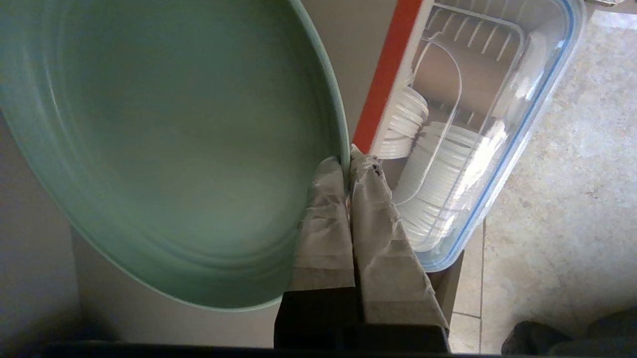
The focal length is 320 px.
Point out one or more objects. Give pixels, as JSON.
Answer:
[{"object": "round mint-green dish", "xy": [164, 149]}]

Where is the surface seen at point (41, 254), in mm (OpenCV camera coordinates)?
(-275, 72, 310)

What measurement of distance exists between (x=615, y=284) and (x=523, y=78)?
0.51 meters

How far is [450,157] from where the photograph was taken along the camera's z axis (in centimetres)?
33.4

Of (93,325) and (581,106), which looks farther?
(581,106)

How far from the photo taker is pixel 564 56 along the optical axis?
25.3 centimetres

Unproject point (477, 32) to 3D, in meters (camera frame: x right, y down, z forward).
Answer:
(0.149, -0.142, 0.302)

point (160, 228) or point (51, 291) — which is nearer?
point (160, 228)

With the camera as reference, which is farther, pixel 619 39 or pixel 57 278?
pixel 619 39

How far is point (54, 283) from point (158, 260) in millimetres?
263

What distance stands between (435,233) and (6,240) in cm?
41.2

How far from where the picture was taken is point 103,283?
0.33m

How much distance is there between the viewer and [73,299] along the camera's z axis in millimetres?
361

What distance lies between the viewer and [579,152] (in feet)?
1.69

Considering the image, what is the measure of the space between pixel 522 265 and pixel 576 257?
0.09 m

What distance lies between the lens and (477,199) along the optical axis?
31.9 cm

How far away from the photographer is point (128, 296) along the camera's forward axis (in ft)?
1.05

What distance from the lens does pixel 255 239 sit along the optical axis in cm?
16.4
